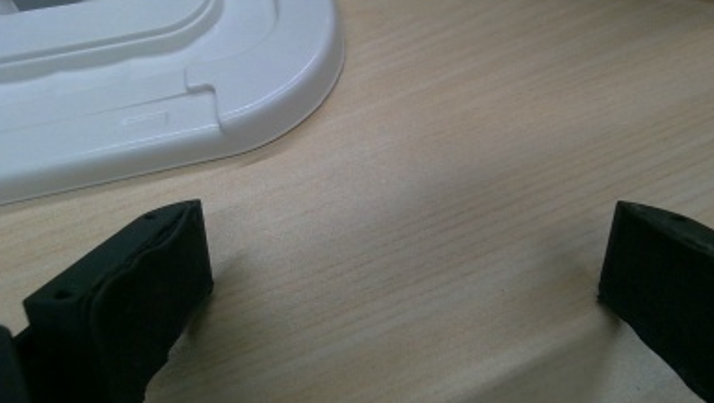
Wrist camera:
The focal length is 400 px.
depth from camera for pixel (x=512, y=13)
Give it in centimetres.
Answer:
14
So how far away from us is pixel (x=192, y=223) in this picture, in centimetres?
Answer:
8
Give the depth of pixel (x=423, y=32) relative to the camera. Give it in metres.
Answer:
0.13
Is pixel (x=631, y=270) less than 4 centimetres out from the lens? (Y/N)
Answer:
N
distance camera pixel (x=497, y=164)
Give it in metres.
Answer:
0.11
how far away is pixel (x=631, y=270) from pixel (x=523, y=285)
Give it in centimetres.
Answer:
3
